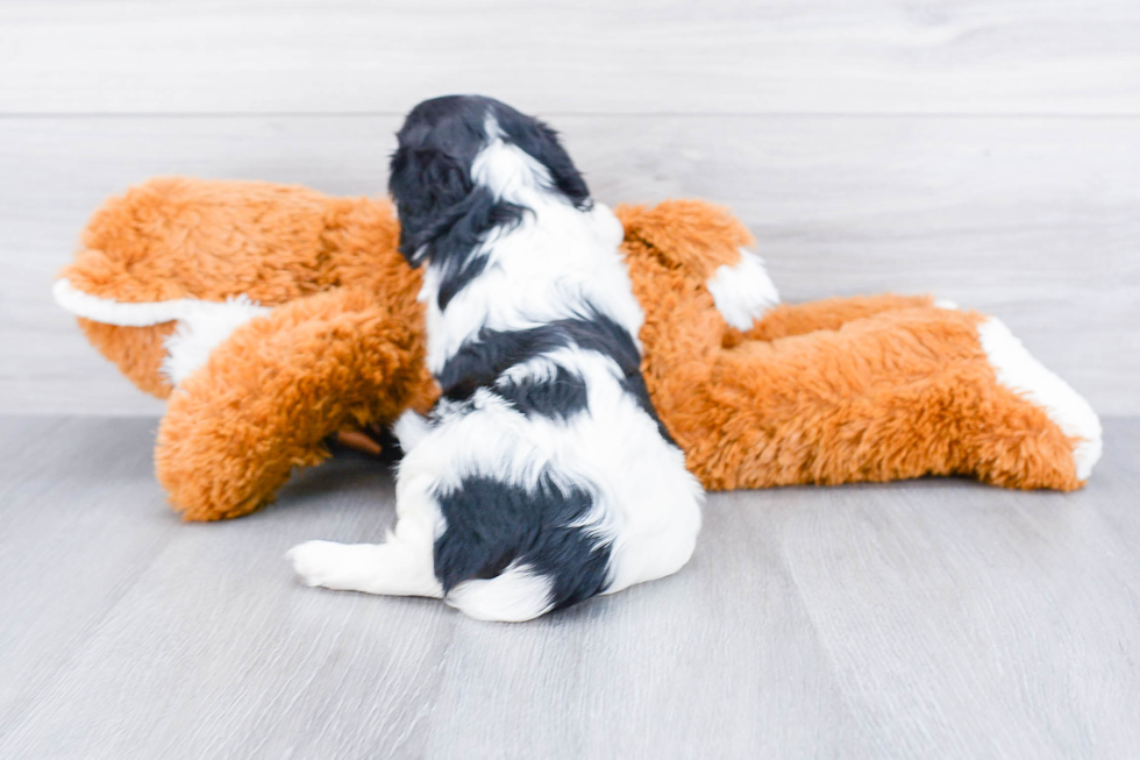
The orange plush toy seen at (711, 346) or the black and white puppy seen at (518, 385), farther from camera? The orange plush toy is more distant.
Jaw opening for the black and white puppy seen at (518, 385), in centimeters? 11.8 cm wide.
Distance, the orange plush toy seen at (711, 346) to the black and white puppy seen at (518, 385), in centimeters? I get 16.2 cm.
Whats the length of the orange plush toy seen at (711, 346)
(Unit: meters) I'd guess 0.572 m.
